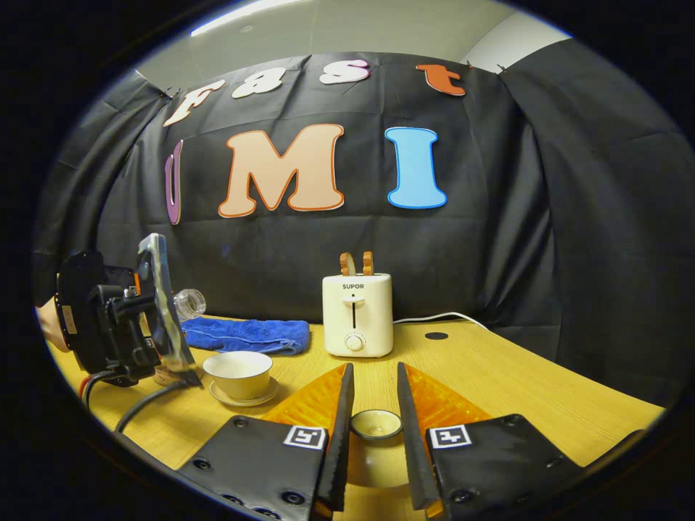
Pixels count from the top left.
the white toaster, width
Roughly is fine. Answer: about 5 inches
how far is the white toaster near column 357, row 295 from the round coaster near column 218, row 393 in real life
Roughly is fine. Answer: about 11 inches
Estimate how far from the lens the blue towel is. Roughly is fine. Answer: about 16 inches
